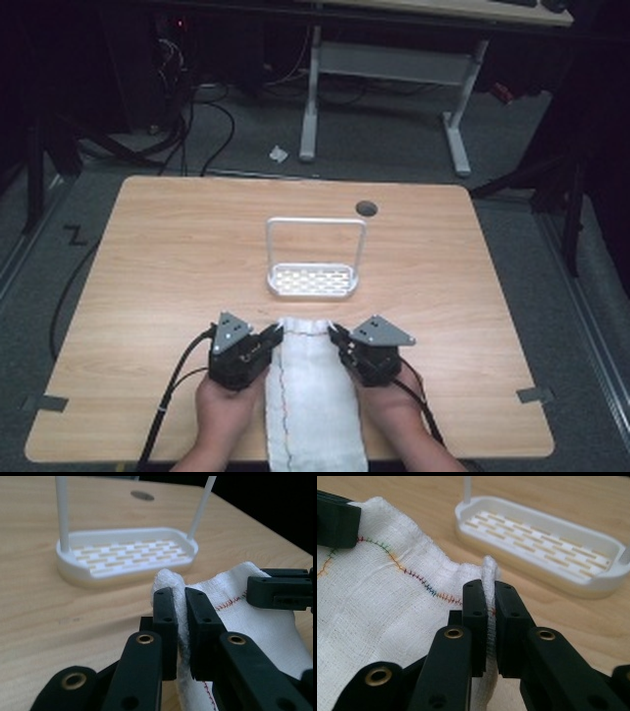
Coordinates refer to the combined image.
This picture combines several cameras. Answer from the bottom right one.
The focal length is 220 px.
I'm trying to tell which is farther from the camera, point (496, 554) or point (437, 527). Answer: Seen from the camera, of point (496, 554) and point (437, 527) the further one is point (437, 527).
Please report the distance between the lens and point (594, 498). Measure in cm. Answer: The estimated depth of point (594, 498) from the camera is 31.4 cm.
Let me know how far beyond point (360, 510) point (613, 586) sits along the viewing direction. Measure in cm. Answer: From the viewpoint, point (613, 586) is farther than point (360, 510) by approximately 7.6 cm.
Guess how far point (362, 566) is from the lens. Measure in cm. Answer: Point (362, 566) is at a depth of 11.5 cm.
What's the camera depth reading for point (397, 507)? Measure in cm. Answer: Point (397, 507) lies at roughly 27.7 cm from the camera.
